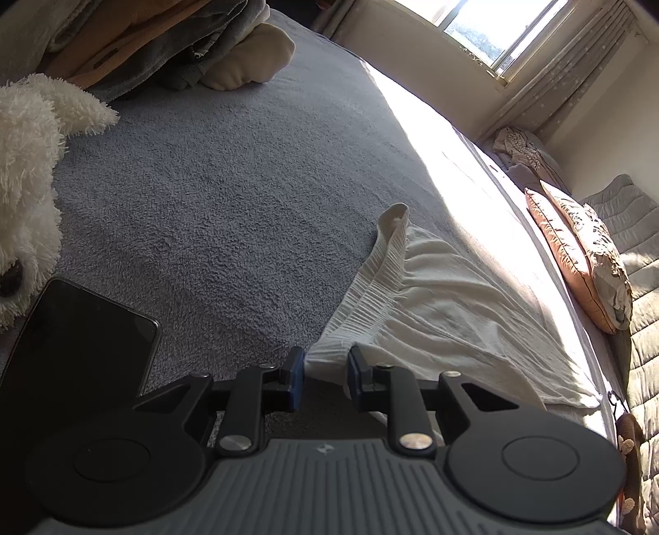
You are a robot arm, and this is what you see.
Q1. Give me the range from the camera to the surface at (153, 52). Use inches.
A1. 7.1

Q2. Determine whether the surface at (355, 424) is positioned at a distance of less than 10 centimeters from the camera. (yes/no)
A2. No

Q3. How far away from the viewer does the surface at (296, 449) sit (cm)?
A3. 5.7

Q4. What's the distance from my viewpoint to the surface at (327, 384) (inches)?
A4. 7.0

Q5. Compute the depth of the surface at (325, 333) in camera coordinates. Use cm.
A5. 19.5

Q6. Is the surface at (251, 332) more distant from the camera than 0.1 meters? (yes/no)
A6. Yes

